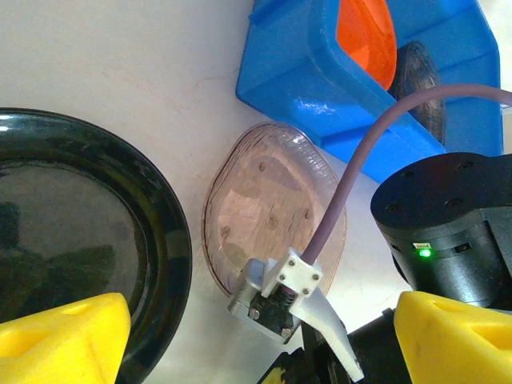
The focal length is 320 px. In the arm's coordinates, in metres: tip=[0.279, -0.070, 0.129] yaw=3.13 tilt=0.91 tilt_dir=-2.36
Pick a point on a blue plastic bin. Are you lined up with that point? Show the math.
Blue plastic bin: at (298, 78)
Spot straight below the gripper: (130, 278)
Offset right in the picture ≈ 0.078 m
Offset up in the picture ≈ 0.120 m
Picture right, in the arm's axes = (cos(yaw), sin(yaw)) = (cos(3.13), sin(3.13)) = (-1.000, 0.012)
Picture up, in the arm's axes = (-sin(yaw), cos(yaw)) = (-0.012, -1.000)
Move = offset right * picture right + offset up * picture up = 0.078 * (-1.000, 0.012) + 0.120 * (-0.012, -1.000) = (-0.079, -0.119) m
New position = tip + move = (0.279, -0.070) + (-0.079, -0.119) = (0.200, -0.189) m
Length of the move = sqrt((-0.079)^2 + (-0.119)^2) = 0.143 m
Lined up (within 0.02 m)? 0.143 >= 0.02, so no
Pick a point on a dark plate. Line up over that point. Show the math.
Dark plate: at (93, 224)
Spot straight below the gripper: (130, 278)
Offset right in the picture ≈ -0.020 m
Offset up in the picture ≈ 0.029 m
Picture right, in the arm's axes = (cos(yaw), sin(yaw)) = (cos(3.13), sin(3.13)) = (-1.000, 0.012)
Picture up, in the arm's axes = (-sin(yaw), cos(yaw)) = (-0.012, -1.000)
Move = offset right * picture right + offset up * picture up = -0.020 * (-1.000, 0.012) + 0.029 * (-0.012, -1.000) = (0.020, -0.029) m
New position = tip + move = (0.279, -0.070) + (0.020, -0.029) = (0.299, -0.099) m
Length of the move = sqrt(0.020^2 + (-0.029)^2) = 0.035 m
Lined up to begin with (within 0.02 m)? 0.035 >= 0.02, so no
